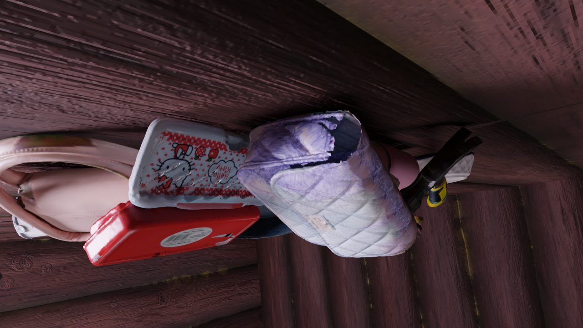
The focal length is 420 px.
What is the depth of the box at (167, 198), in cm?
42.9
